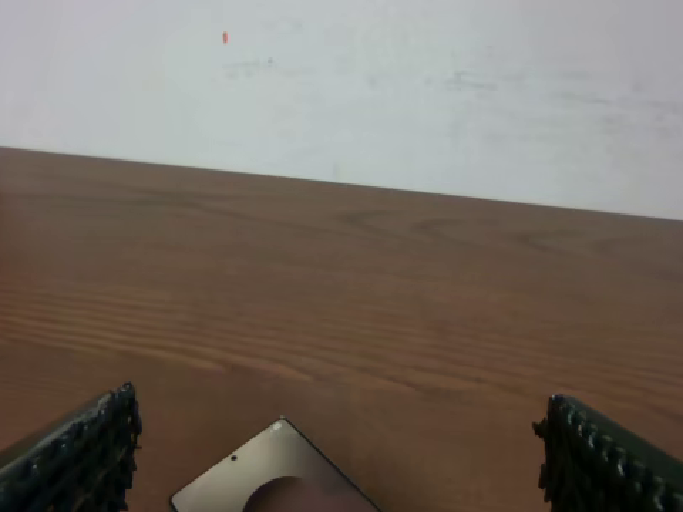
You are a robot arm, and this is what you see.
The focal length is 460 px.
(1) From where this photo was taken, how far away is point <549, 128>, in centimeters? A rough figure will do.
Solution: 56 cm.
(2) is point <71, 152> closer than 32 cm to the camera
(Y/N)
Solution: N.
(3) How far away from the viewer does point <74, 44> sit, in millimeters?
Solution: 556 mm.
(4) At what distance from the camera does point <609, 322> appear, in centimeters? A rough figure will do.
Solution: 40 cm.
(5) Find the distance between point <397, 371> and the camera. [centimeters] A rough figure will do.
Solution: 33 cm.
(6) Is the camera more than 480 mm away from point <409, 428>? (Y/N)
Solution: N.
